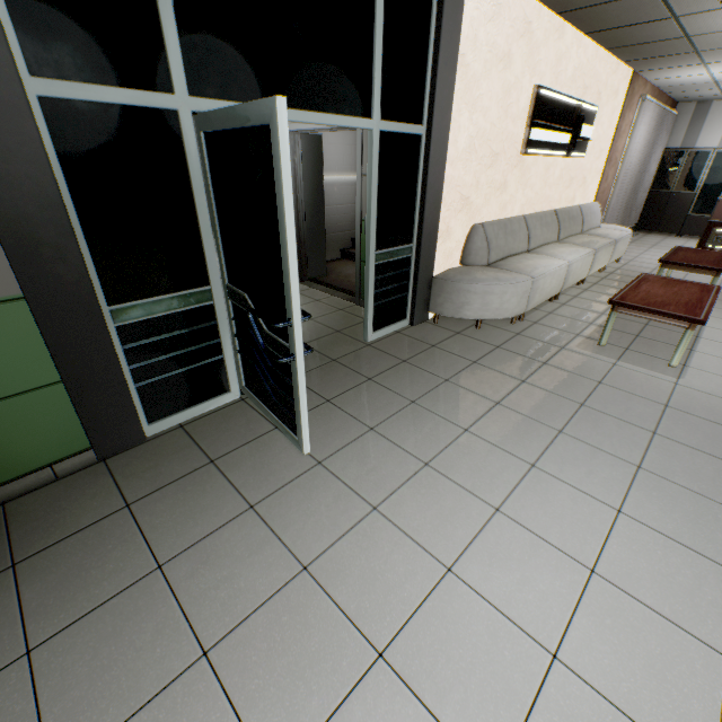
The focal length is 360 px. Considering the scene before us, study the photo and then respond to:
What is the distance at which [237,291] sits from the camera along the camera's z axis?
8.14 ft

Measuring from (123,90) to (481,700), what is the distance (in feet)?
10.4

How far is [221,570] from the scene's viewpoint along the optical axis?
1754 mm

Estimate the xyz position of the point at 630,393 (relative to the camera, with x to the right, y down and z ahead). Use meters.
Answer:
(2.37, 0.28, 3.19)

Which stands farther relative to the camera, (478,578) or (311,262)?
(311,262)

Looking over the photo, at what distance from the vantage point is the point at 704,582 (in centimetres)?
174

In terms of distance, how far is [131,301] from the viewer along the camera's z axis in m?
2.23

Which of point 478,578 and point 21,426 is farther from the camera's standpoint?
point 21,426

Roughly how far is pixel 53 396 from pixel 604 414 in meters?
3.83

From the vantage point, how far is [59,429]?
2168mm

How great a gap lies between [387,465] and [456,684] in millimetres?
1153

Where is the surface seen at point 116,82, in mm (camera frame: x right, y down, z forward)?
(-1242, -1414, 1836)

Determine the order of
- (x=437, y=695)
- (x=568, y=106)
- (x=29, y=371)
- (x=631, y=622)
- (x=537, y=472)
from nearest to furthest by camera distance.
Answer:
(x=437, y=695) → (x=631, y=622) → (x=29, y=371) → (x=537, y=472) → (x=568, y=106)

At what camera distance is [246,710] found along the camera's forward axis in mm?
1310

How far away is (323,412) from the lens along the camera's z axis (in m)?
2.87

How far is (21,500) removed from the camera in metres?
2.09

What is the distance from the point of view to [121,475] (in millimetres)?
2266

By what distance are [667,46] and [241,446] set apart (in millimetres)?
7900

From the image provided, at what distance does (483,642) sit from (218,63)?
10.7 feet

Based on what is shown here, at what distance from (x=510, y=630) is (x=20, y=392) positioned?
8.93 feet

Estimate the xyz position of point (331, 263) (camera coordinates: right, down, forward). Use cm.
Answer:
(-58, -190, 705)

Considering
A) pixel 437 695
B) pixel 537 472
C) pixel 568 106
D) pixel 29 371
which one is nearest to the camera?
pixel 437 695

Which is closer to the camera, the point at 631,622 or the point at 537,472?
the point at 631,622
